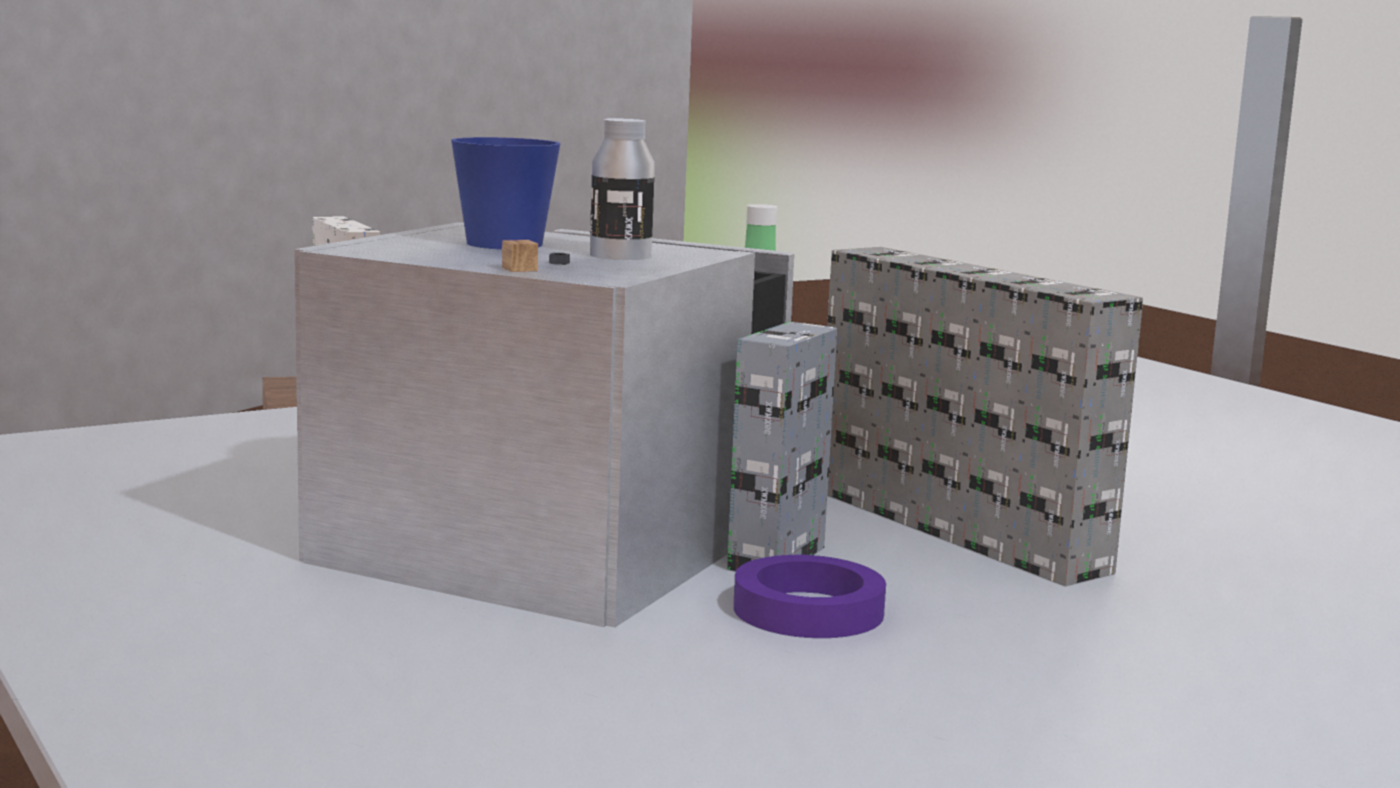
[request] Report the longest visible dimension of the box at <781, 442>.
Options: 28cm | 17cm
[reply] 17cm
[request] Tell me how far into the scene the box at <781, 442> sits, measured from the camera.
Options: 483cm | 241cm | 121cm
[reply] 121cm
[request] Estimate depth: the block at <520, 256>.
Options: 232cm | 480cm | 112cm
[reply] 112cm
